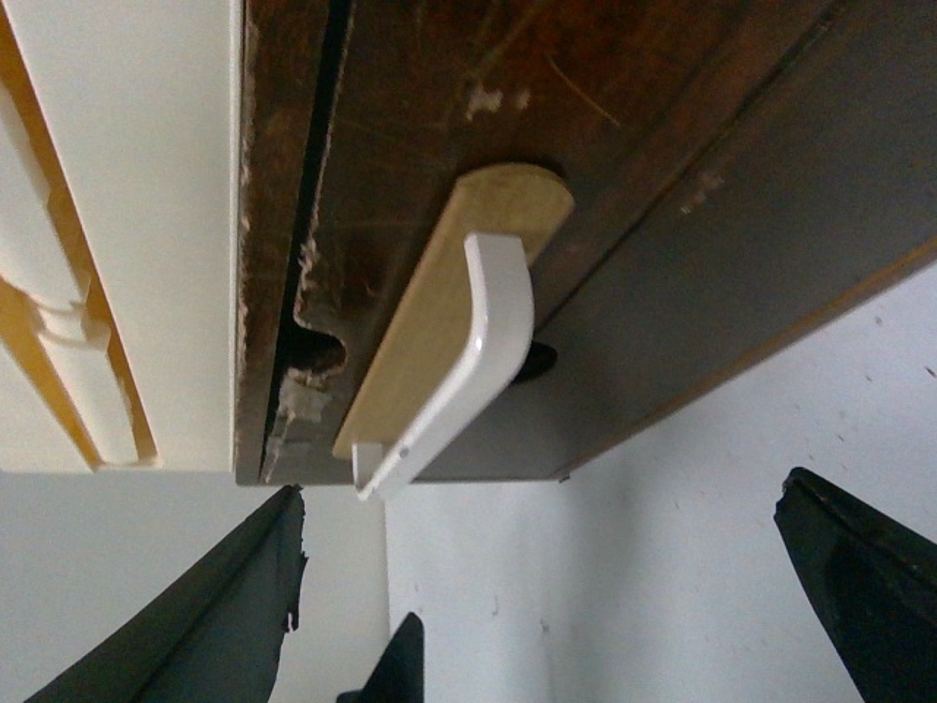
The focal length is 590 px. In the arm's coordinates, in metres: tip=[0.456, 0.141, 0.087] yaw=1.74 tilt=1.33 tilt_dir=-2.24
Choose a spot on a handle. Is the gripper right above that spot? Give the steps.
Handle: pixel (469, 368)
Where the gripper would land: right of the image
Gap right in the image ≈ -0.032 m
Gap up in the image ≈ 0.030 m
Image right, in the arm's axes = (cos(yaw), sin(yaw)) = (cos(1.74), sin(1.74)) = (-0.168, 0.986)
Image up, in the arm's axes = (-sin(yaw), cos(yaw)) = (-0.986, -0.168)
Move = gap right × image right + gap up × image up = -0.032 × (-0.168, 0.986) + 0.030 × (-0.986, -0.168) = (-0.024, -0.037) m
Target = tip + move = (0.456, 0.141) + (-0.024, -0.037) = (0.432, 0.104) m
Distance to move = √((-0.024)² + (-0.037)²) = 0.044 m
Lined up (within 0.02 m)? 0.044 ≥ 0.02, so no
